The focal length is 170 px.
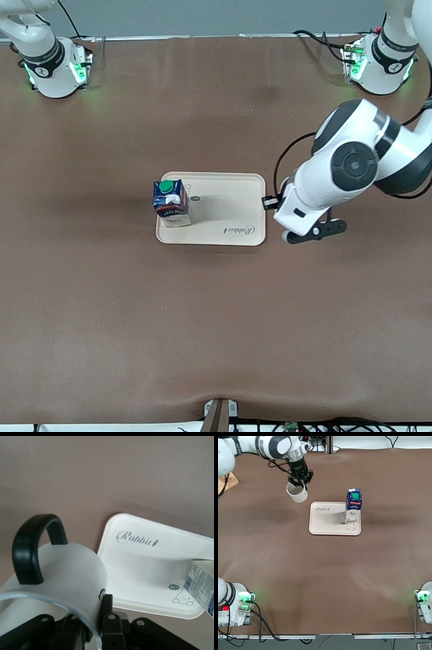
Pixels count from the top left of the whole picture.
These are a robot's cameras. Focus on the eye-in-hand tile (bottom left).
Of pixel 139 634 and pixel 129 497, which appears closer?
pixel 139 634

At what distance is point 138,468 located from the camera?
0.301 meters

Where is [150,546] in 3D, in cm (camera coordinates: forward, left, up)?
(35.9, -9.0, -0.7)

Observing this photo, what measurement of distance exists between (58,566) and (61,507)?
0.702 feet

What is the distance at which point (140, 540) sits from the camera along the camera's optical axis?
0.352 meters

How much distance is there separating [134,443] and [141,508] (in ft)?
0.363

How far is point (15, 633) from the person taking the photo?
10.0 centimetres

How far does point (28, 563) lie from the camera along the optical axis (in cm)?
9.9

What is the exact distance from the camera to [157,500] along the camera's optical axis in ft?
1.063

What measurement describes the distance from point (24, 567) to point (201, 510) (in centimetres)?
34.2

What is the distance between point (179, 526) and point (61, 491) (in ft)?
0.781

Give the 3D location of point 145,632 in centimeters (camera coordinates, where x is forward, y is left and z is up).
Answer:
(9.9, -2.2, -5.3)

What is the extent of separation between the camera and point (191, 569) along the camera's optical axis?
374mm

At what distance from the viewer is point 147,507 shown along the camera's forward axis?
0.328 metres

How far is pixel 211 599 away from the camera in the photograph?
299 millimetres

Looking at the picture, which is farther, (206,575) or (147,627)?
(206,575)

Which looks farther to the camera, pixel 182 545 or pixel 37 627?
pixel 182 545
